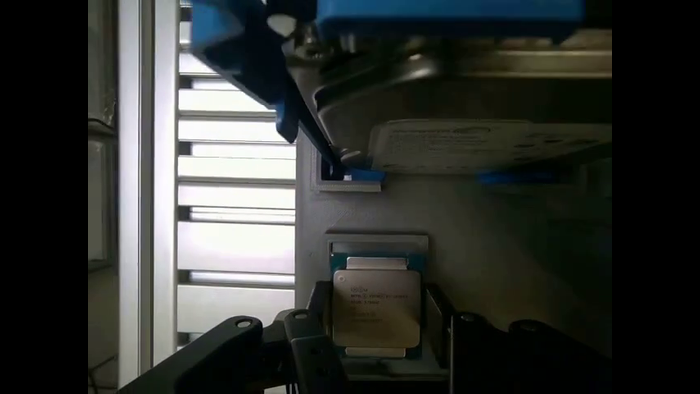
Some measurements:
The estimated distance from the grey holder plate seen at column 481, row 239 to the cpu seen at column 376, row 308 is 8 cm.
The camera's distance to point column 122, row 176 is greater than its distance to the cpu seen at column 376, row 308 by 5 cm.
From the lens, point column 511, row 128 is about 7 cm away.
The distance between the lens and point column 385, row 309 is 14 cm.
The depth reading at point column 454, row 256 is 18 cm.
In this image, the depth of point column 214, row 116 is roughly 20 cm.
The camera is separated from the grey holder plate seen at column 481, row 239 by 18 cm.
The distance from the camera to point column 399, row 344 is 14 cm.
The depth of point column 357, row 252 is 18 cm.
